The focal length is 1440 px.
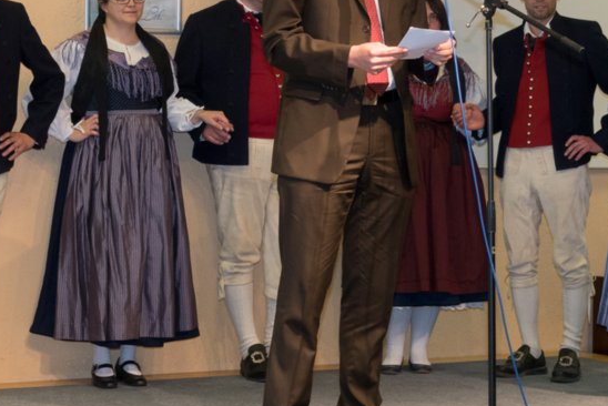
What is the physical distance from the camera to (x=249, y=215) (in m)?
5.74

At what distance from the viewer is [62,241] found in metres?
5.41

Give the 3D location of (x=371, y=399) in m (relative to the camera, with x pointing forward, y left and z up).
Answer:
(4.17, -0.19, -0.56)

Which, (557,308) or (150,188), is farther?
(557,308)

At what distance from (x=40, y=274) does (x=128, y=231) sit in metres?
0.51

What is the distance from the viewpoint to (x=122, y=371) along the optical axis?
5603mm

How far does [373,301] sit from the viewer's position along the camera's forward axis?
160 inches

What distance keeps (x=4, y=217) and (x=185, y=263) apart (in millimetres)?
746

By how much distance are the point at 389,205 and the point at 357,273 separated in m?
0.21

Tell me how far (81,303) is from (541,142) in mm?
1926

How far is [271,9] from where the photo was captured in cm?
389

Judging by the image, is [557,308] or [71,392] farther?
[557,308]

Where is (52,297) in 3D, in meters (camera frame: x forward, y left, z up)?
(5.44, 0.95, -0.36)

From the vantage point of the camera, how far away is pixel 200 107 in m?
5.64

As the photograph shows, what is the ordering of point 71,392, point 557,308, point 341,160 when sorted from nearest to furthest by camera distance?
point 341,160 < point 71,392 < point 557,308

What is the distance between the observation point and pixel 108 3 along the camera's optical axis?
213 inches

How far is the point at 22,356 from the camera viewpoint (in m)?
5.65

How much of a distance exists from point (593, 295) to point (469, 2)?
1406 mm

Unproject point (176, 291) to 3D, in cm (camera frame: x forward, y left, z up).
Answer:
(551, 49, -34)

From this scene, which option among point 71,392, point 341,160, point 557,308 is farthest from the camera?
point 557,308

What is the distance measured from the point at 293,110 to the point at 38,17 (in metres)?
2.03

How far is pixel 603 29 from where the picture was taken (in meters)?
6.74

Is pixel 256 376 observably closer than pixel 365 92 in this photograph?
No
